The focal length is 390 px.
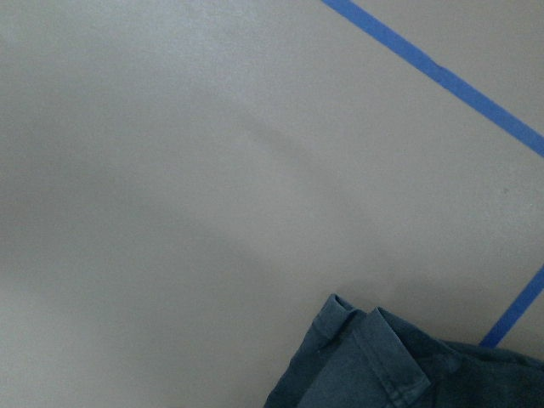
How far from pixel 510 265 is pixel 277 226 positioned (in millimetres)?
149

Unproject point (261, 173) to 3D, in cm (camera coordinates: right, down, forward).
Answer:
(-0.8, -1.9, 25.6)

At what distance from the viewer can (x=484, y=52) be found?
0.781 ft

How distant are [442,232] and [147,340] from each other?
8.18 inches

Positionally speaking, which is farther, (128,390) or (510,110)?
(128,390)

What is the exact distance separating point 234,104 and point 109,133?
0.09m

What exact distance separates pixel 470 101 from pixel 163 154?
0.647 ft

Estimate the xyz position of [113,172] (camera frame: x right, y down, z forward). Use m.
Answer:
(-0.107, -0.020, 0.265)

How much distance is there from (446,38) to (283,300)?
0.19m

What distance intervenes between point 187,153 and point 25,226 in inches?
4.98

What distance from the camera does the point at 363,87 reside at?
0.25 meters

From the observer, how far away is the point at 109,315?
0.27 metres

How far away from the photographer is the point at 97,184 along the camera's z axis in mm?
266

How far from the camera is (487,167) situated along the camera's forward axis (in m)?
0.24

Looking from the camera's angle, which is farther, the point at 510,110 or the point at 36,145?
the point at 36,145

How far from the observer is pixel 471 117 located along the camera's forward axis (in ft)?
0.79

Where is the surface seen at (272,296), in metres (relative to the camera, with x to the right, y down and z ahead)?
(0.000, 0.062, 0.260)

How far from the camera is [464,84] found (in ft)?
0.79

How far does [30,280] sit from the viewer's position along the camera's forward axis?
27.5 centimetres

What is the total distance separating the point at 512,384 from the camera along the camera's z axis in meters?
0.24

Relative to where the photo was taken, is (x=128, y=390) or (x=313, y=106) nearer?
(x=313, y=106)
